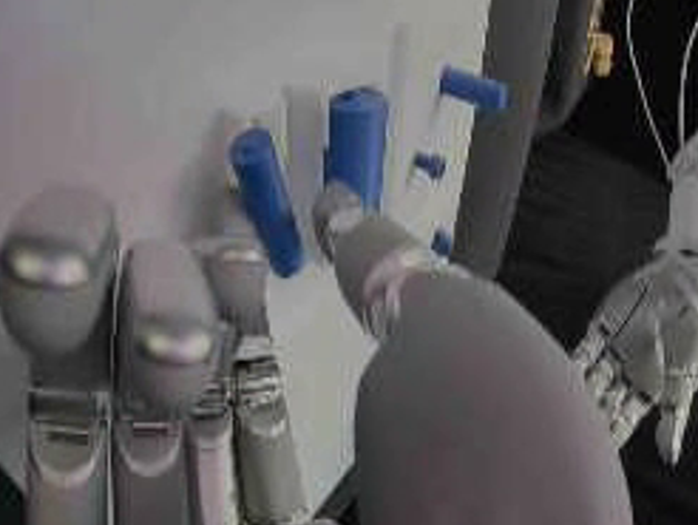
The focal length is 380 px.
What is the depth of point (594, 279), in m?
1.280
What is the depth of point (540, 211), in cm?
156.7
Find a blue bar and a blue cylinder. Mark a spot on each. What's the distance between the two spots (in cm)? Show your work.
Blue bar: at (478, 92), depth ≈ 20.1 cm
Blue cylinder: at (256, 163), depth ≈ 11.6 cm
Gap in the image plane ≈ 13.6 cm
Depth gap = 20.1 - 11.6 = 8.5 cm
Total distance = √(gap in the image plane² + depth gap²) = √(13.6² + 8.5²) = 16.0 cm
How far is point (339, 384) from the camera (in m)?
0.278
